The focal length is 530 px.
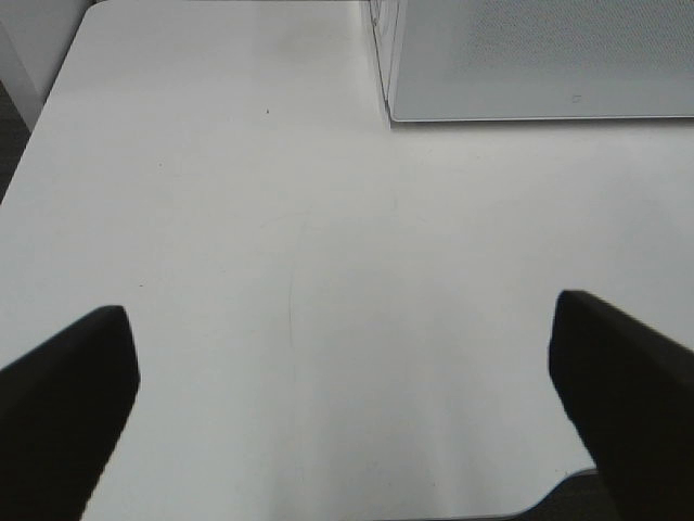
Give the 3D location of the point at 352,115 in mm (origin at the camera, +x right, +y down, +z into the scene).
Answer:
(8, -127, 564)

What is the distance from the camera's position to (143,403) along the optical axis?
1.209 feet

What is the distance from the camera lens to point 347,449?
352 millimetres

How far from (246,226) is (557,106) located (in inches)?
12.70

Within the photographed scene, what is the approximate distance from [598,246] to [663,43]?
0.19 meters

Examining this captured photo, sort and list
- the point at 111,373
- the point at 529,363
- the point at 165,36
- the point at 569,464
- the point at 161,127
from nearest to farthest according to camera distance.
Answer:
1. the point at 111,373
2. the point at 569,464
3. the point at 529,363
4. the point at 161,127
5. the point at 165,36

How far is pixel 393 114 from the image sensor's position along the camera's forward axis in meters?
0.53

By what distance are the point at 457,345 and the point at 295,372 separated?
0.12 meters

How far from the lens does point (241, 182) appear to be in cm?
50.0

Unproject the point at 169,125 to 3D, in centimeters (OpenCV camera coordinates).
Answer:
(-17.8, -11.3, 54.7)

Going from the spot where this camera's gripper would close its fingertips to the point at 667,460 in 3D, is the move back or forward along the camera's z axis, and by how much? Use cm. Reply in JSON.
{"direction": "back", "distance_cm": 3.6}

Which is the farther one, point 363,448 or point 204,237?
point 204,237

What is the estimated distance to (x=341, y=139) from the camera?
1.772ft

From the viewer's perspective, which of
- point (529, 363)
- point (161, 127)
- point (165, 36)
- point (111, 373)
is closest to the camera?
point (111, 373)

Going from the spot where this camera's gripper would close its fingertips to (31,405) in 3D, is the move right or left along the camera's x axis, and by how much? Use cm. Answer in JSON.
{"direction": "left", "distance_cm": 4.9}

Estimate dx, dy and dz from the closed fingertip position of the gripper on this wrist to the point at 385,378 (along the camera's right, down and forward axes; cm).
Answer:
(2.9, 7.0, 26.3)

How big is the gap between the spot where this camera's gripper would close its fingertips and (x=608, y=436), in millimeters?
54

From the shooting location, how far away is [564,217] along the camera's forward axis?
1.581ft

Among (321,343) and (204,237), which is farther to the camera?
(204,237)

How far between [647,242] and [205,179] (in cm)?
39.8

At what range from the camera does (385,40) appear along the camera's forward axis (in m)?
0.53

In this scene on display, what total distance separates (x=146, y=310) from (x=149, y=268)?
4.0cm

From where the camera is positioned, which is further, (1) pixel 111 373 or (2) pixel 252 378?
(2) pixel 252 378

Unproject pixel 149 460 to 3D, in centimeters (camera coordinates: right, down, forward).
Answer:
(-12.5, 14.3, 34.5)

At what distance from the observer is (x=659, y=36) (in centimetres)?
46.8

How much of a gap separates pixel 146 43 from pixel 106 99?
0.347 ft

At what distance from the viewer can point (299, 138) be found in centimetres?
54.0
